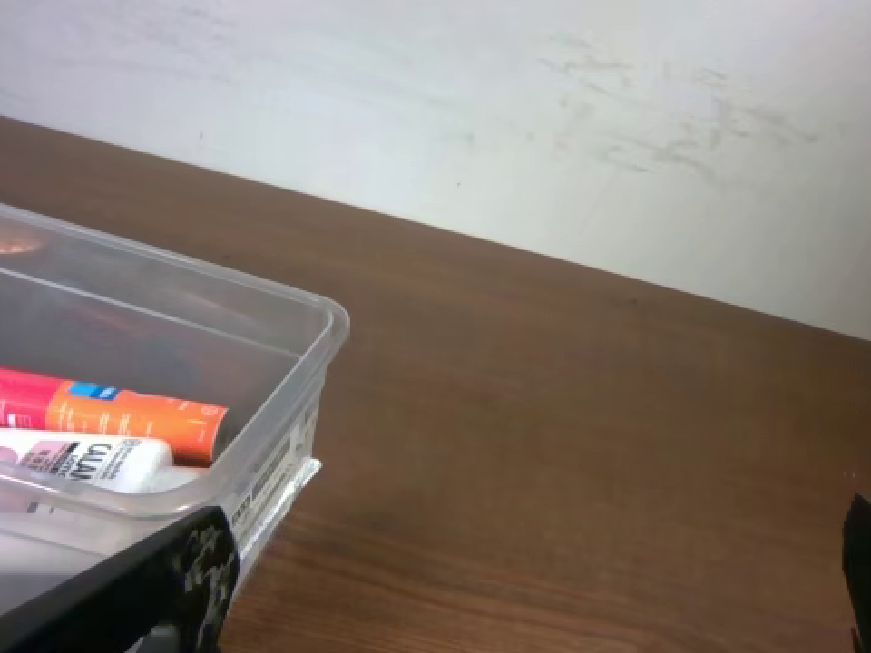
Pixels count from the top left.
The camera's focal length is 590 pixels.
Prompt: Give the lateral move that would center the gripper on the white bottle located at (x=75, y=459).
Response: 7.2 in left

Prompt: Could you tell me how far to the left or right the orange tube located at (x=86, y=407) is from the fingers?
Response: 7.9 in left

Prompt: After a 10 in push forward along its pointing axis, is the end effector still shy of the orange tube located at (x=86, y=407)? (Y/N)
Response: N

Prompt: How far forward, along the gripper's axis, is the white bottle located at (x=75, y=459) from the tips of the jaws?
Response: roughly 4.8 in

